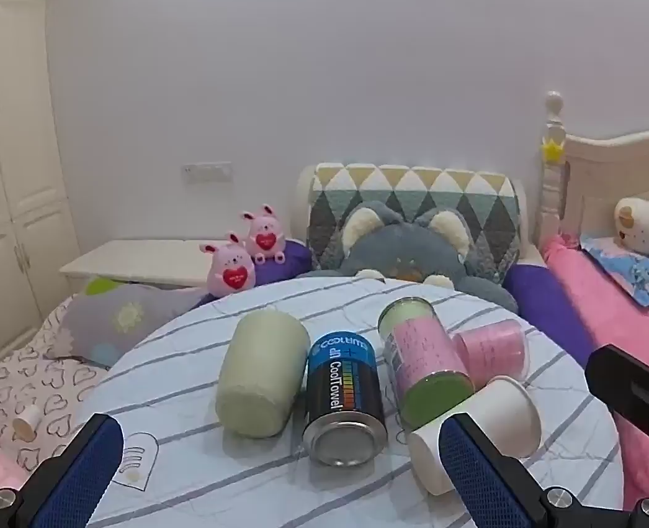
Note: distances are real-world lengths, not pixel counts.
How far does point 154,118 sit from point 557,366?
165.2cm

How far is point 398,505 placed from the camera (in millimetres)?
239

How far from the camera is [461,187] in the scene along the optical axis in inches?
44.85

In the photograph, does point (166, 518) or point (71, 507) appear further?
point (166, 518)

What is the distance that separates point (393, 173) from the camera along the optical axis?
1.224m

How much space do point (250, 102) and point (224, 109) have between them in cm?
11.5

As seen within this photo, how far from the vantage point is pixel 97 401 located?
33.7cm

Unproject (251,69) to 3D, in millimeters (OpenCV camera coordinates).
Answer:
(-250, -737, 1289)

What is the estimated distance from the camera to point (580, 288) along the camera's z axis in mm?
894

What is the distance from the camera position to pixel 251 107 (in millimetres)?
1347

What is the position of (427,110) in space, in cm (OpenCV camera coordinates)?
(35.4, -51.8, 119.3)

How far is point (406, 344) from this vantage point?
1.125 feet

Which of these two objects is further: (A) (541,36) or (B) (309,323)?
(A) (541,36)

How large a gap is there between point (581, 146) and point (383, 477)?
125.0 cm

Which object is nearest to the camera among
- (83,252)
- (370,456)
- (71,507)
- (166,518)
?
(71,507)

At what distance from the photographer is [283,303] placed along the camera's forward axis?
1.778 ft

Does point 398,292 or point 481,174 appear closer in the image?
point 398,292

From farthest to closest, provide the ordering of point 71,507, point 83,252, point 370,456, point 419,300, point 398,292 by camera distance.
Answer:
point 83,252 > point 398,292 > point 419,300 > point 370,456 > point 71,507

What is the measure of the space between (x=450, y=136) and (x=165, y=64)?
3.784 feet

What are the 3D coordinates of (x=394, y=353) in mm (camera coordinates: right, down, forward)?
(66, 82, 348)

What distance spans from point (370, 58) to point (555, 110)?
64.3cm

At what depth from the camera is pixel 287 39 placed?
1212mm

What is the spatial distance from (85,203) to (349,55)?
1.503 metres
